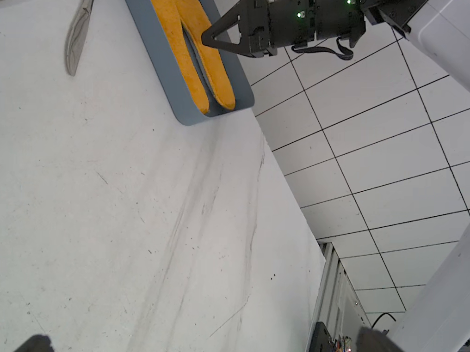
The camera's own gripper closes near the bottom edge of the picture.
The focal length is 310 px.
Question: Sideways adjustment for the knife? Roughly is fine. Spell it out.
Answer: Thirteen centimetres left

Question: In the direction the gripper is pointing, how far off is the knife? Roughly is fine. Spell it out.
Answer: Thirty centimetres

